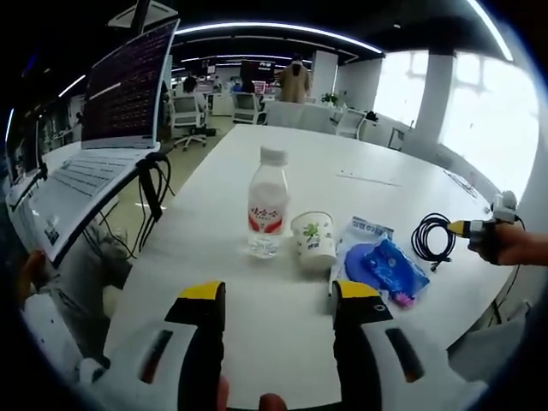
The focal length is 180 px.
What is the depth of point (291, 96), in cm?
231.2
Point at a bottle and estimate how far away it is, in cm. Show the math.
Pixel: (269, 194)
Edges: (248, 201), (287, 204)
Apparent size = sqrt((287 - 248)^2 + (204 - 201)^2) = 39 px
Physical size ≈ 4.8 cm
Depth = focal length * physical size / apparent size = 180 * 4.8 / 39 = 22.2 cm
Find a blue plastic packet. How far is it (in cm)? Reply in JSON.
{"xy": [398, 274], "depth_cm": 24.4}
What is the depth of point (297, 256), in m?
0.290
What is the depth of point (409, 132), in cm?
251.6
